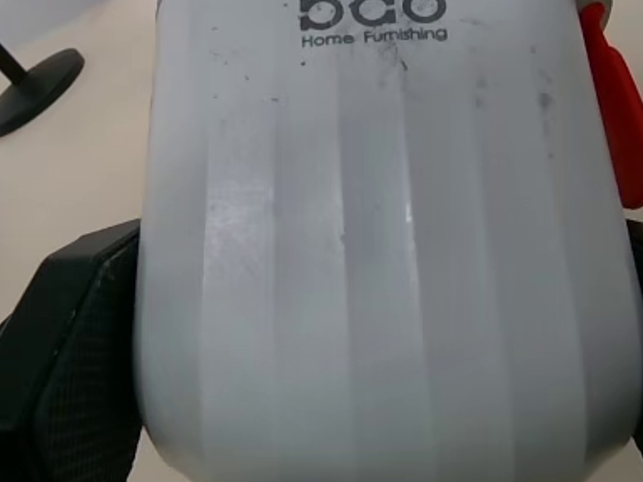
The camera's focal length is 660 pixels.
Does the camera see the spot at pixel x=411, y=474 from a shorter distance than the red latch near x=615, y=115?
Yep.

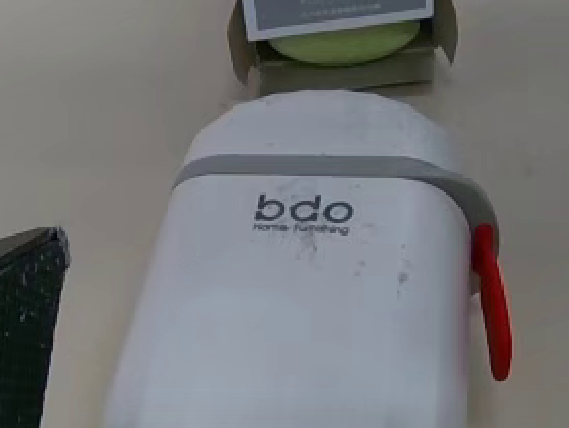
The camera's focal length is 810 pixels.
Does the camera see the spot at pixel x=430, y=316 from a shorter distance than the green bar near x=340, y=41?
Yep.

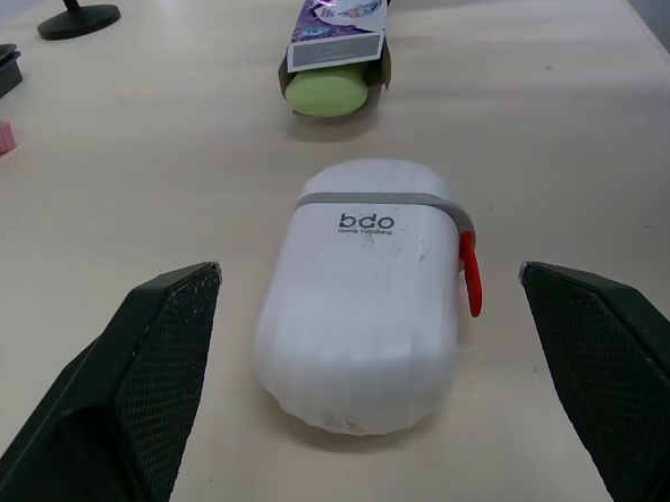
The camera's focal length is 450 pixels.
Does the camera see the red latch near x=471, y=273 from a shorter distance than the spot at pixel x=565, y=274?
Nope.

